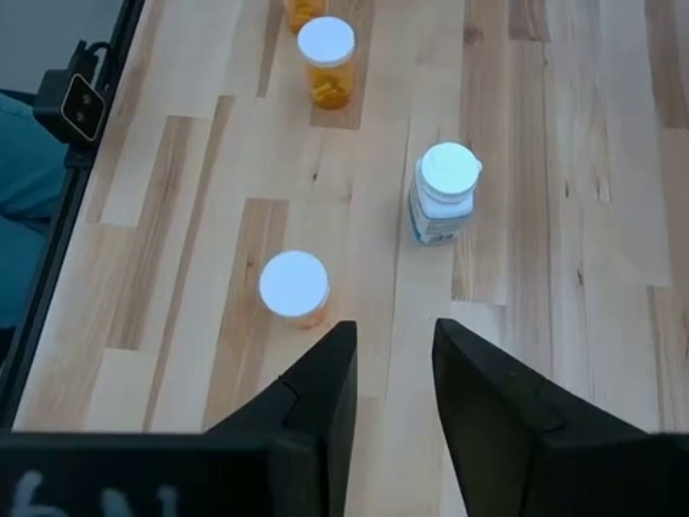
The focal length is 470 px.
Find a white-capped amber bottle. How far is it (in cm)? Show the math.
Location: (325, 36)
Edges: (307, 63), (353, 63)
Apparent size = 353 - 307 = 46 px
Real size ≈ 3.7 cm
Depth = focal length · real size / apparent size = 470 · 3.7 / 46 = 37.8 cm
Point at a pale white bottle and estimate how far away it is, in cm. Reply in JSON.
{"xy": [447, 174], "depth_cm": 31.0}
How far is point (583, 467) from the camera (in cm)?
4.9
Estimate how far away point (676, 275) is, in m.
0.371
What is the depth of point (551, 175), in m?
0.401
